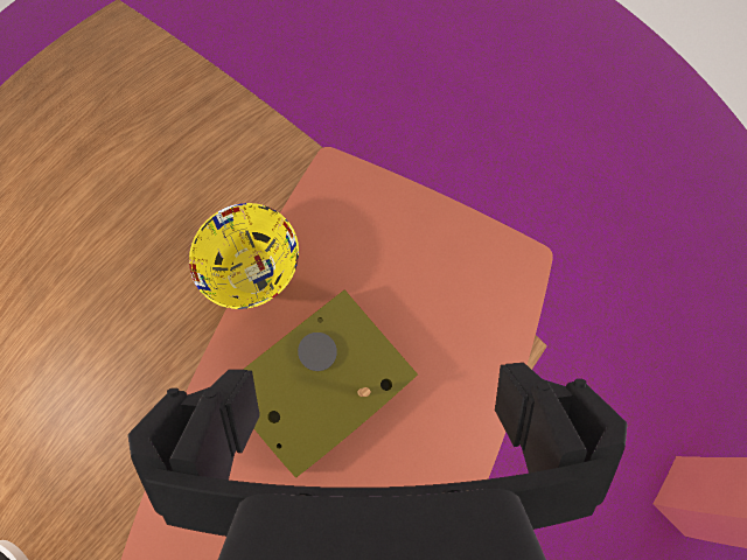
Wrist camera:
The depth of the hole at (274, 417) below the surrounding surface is 1.3 centimetres.
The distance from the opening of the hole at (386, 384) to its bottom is 1.8 centimetres.
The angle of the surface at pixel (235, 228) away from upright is 29°.
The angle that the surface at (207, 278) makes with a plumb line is 28°.
